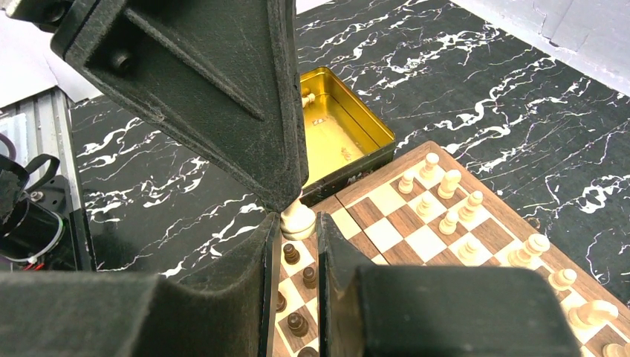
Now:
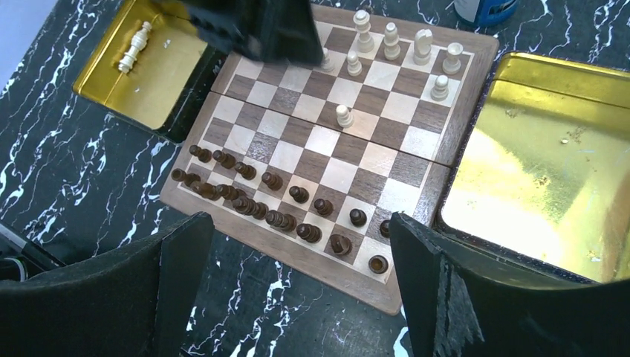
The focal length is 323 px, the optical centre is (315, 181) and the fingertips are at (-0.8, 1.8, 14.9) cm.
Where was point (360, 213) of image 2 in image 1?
out of view
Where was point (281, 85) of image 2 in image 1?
[407, 238]
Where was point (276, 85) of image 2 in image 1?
[403, 236]
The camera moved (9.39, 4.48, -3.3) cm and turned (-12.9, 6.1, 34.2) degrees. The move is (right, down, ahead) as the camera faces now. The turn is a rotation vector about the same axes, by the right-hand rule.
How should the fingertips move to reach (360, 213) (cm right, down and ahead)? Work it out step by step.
Match in image 1: out of view, so can't triangulate
Estimated depth ~ 28.8 cm
Right of the camera = (x - centre x) * depth / focal length = (360 - 315) * 28.8 / 323 = 4.0 cm
Down from the camera = (y - centre y) * depth / focal length = (213 - 181) * 28.8 / 323 = 2.9 cm
From the fingertips = (right, down, depth) - fingertips = (4.0, 2.9, 28.8) - (-0.8, 1.8, 14.9) = (4.8, 1.1, 13.9) cm
If I closed now, would that point be between the fingertips? no
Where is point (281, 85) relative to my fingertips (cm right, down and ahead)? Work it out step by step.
Match in image 1: (407, 238)
Lens distortion: small
Corrected for the turn = (407, 238) rotated by (12.9, -6.1, -34.2) degrees = (368, 118)
Disparity in x = 368 - 281 = 87 px
Pixels from centre = 368 - 315 = 53 px
Depth = (focal length * move right - pixels from centre * move ahead) / disparity = (323 * 9.39 - 53 * (-3.3)) / 87 = (3032.97 - (-174.9)) / 87 = 3207.87 / 87 = 36.9 cm
Right of the camera = (x - centre x) * depth / focal length = (281 - 315) * 36.9 / 323 = -3.9 cm
Down from the camera = (y - centre y) * depth / focal length = (85 - 181) * 36.9 / 323 = -11.0 cm
From the fingertips = (right, down, depth) - fingertips = (-3.9, -11.0, 36.9) - (-0.8, 1.8, 14.9) = (-3.1, -12.8, 22.0) cm
If I closed now, would that point be between the fingertips? no
